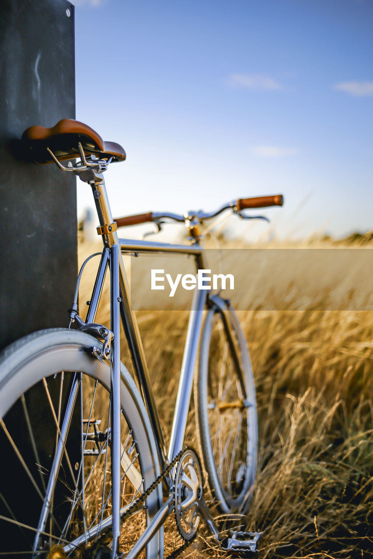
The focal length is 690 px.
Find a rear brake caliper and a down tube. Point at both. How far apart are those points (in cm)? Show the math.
Rear brake caliper: at (95, 333), depth ≈ 137.2 cm
Down tube: at (187, 373), depth ≈ 182.7 cm
Difference in the image plane ≈ 22.8 cm
Depth difference = 182.7 − 137.2 = 45.5 cm
Straight-line distance = √(difference in the image plane² + depth difference²) = √(22.8² + 45.5²) = 50.9 cm
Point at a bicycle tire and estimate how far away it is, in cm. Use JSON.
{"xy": [225, 410], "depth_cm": 215.0}
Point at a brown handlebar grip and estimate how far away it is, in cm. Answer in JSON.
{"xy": [259, 201], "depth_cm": 188.9}
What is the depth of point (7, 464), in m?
1.42
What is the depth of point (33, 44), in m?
1.49
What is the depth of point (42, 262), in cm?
151.7
